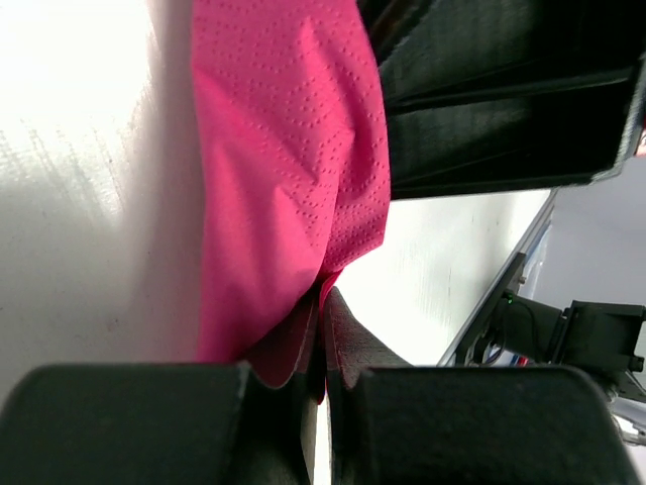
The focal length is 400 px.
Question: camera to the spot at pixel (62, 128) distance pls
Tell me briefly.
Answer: From the lens, the spot at pixel (62, 128) is about 7.1 centimetres away.

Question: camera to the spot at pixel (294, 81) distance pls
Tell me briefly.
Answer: From the lens, the spot at pixel (294, 81) is about 8.3 centimetres away.

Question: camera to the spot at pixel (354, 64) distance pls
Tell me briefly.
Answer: From the lens, the spot at pixel (354, 64) is about 8.3 centimetres away.

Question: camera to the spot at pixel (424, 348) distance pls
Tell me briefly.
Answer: From the lens, the spot at pixel (424, 348) is about 29.4 centimetres away.

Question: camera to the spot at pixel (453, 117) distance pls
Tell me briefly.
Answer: From the lens, the spot at pixel (453, 117) is about 9.2 centimetres away.

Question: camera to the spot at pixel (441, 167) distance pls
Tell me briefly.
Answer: From the lens, the spot at pixel (441, 167) is about 10.2 centimetres away.

